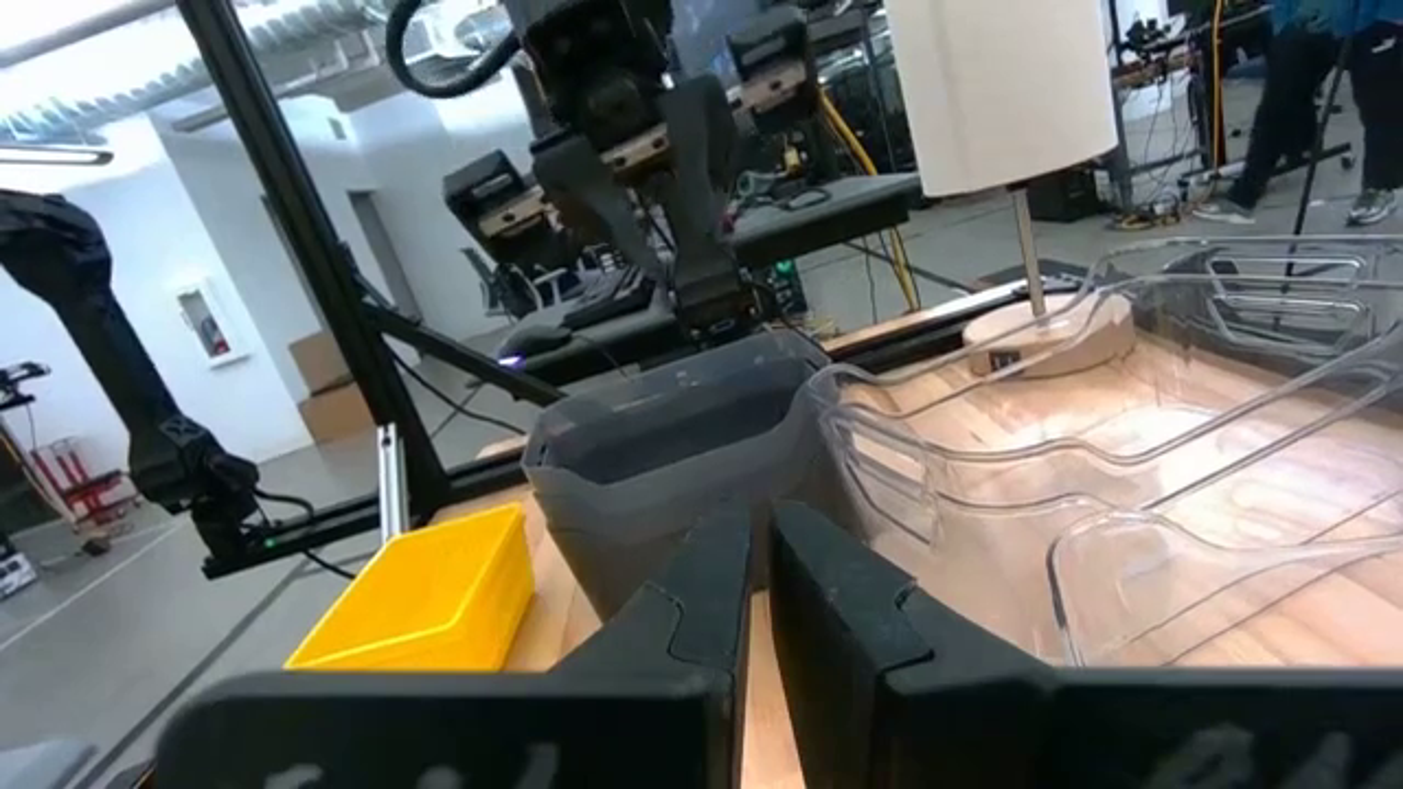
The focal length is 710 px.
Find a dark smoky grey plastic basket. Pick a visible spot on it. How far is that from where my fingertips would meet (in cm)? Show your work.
Where the fingertips would meet: at (766, 519), depth ~ 10.9 cm
Dark smoky grey plastic basket: at (709, 456), depth ~ 41.7 cm
Ahead = object depth - fingertip depth = 41.7 - 10.9 = 30.8 cm
Right of the fingertips ~ -0.4 cm
Down from the fingertips ~ 1.6 cm
Straight-line distance = sqrt(ahead**2 + right**2 + down**2) = sqrt(30.8**2 + (-0.4)**2 + 1.6**2) = 30.8 cm
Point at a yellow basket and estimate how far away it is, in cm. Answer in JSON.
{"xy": [435, 562], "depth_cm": 54.2}
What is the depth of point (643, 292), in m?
1.140
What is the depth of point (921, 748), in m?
0.056
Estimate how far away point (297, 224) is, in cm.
70.4
